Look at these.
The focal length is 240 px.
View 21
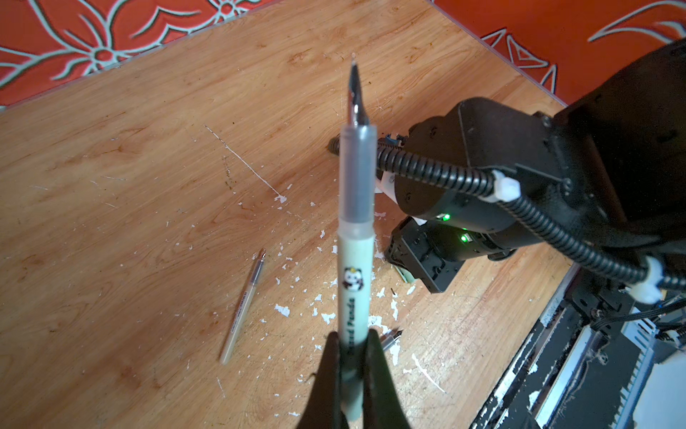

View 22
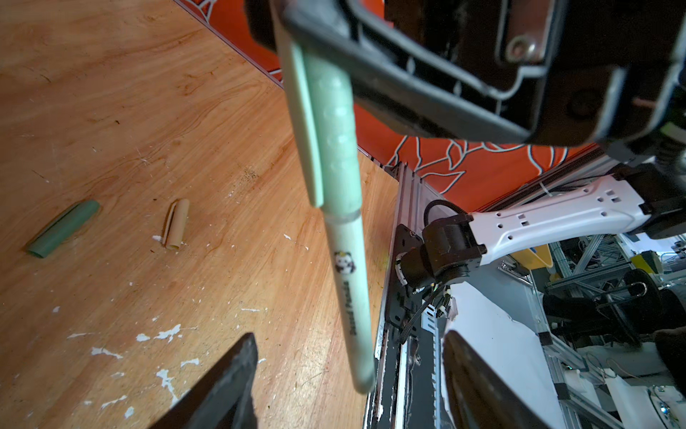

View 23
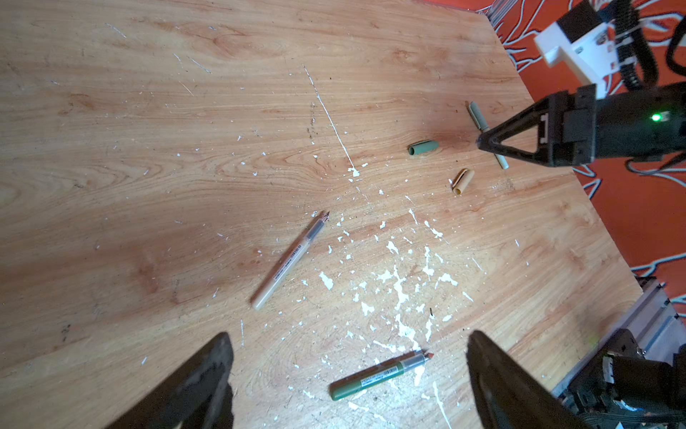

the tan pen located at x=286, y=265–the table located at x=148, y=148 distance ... 184 millimetres.
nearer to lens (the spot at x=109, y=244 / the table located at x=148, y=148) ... The spot at x=109, y=244.
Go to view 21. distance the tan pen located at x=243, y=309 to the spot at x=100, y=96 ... 400 millimetres.
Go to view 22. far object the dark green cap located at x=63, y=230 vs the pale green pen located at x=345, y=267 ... The dark green cap.
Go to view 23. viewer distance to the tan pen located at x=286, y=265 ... 253 millimetres.
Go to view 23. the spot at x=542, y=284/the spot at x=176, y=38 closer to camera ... The spot at x=176, y=38.
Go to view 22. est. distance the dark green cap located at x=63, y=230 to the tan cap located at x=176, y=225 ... 84 millimetres.
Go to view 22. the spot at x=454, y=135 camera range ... 82 millimetres.
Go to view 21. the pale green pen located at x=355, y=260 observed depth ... 75 millimetres.
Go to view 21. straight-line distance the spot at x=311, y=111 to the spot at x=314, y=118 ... 16 millimetres.
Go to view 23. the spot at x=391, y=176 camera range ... 355 millimetres.
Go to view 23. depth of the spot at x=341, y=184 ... 320 millimetres.
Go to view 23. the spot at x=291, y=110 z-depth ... 330 millimetres.
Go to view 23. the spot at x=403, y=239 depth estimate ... 326 millimetres.
